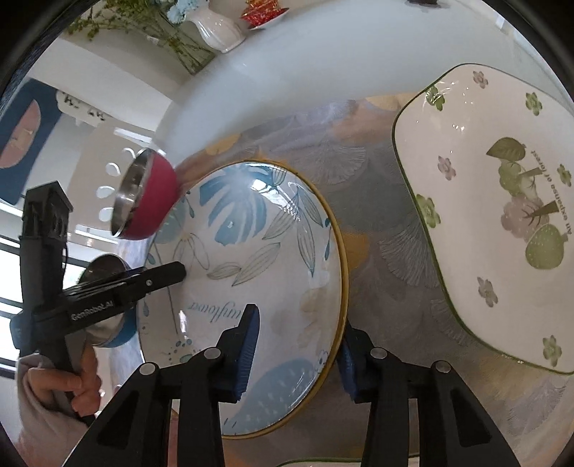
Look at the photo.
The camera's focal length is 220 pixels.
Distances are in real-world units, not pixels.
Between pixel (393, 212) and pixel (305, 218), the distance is fifty-three millimetres.
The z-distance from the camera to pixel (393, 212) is one hundred seventeen millimetres.
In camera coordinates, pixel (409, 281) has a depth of one hundred five millimetres.
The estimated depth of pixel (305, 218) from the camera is one hundred thirty-three millimetres.
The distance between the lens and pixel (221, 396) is sixty-six millimetres.
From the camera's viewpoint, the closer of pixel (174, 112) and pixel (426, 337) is pixel (426, 337).
